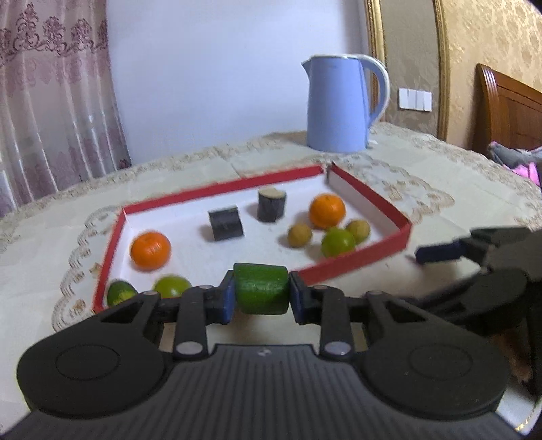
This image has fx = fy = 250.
The camera is separated from point <288, 108> by 1101mm.
The camera is separated from point <53, 156> by 691mm.
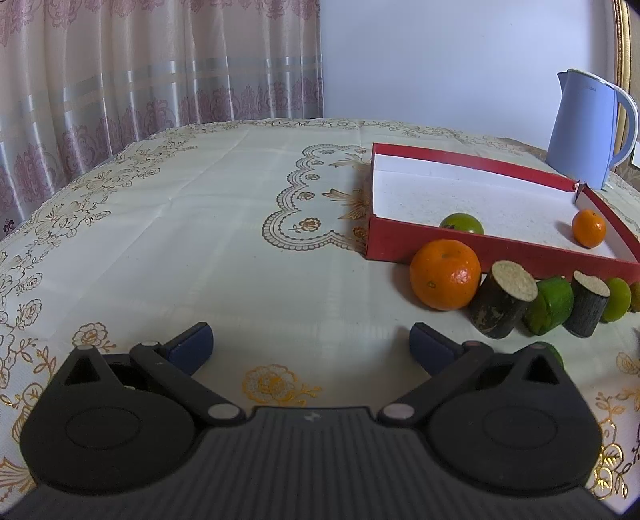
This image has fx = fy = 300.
The camera is separated from point <62, 169> by 491mm.
The camera is separated from point <272, 84> by 1056mm.
